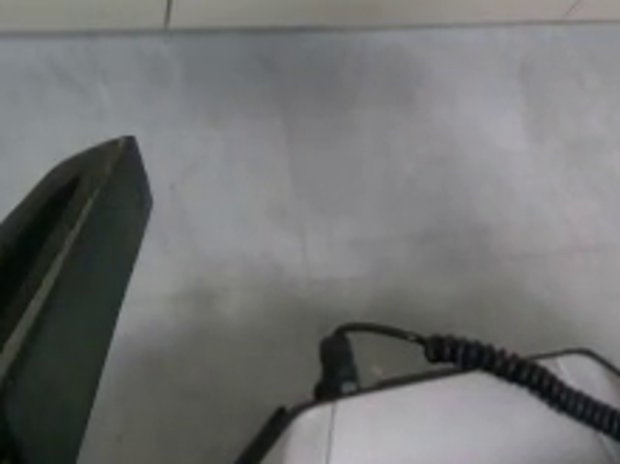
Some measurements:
The difference in camera distance, pixel column 527, row 35 minus pixel column 38, row 18, is 0.256 metres.
Looking through the camera, the floor at column 457, row 193 is about 0.934 metres away.
The depth of pixel column 142, row 372 is 0.826 metres.
In camera coordinates, pixel column 18, row 148 has a depth of 0.848 metres.
From the viewpoint of this photo, pixel column 182, row 349 is 0.838 metres away.
Pixel column 335, row 411 appears at a camera distance of 0.624 metres.
Pixel column 570, row 148 lies at roughly 0.978 metres from the camera.
